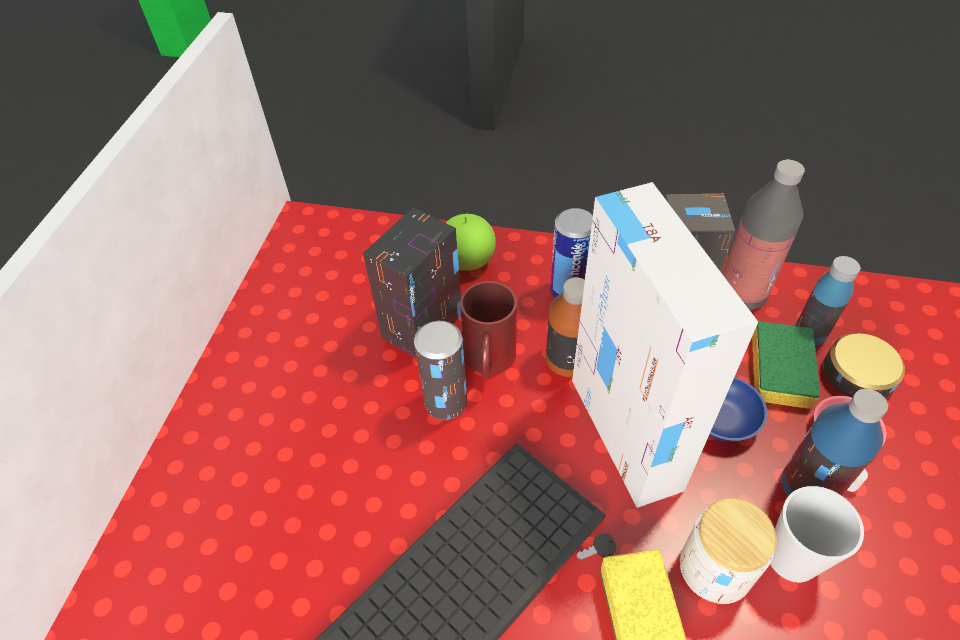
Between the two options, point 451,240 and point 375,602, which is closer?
point 375,602

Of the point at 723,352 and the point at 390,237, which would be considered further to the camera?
the point at 390,237

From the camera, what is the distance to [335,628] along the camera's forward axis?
27.99 inches

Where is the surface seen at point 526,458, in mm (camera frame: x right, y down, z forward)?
(53, 158, 818)

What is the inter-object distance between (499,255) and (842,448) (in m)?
0.524

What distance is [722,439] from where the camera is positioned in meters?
0.818

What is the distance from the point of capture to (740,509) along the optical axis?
26.97 inches

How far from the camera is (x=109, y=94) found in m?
2.532

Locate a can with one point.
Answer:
(441, 369)

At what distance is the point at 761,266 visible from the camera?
2.956 ft

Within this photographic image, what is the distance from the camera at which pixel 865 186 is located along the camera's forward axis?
2113mm

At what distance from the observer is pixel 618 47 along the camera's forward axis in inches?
103.27

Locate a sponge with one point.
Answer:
(785, 364)

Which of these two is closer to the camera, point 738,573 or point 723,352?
point 723,352

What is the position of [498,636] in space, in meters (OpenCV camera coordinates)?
(0.018, 0.311, 0.704)

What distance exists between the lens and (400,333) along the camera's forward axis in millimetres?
911

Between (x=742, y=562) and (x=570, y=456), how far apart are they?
9.27 inches

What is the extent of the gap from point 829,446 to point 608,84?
2.012 m

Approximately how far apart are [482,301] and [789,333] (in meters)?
0.388
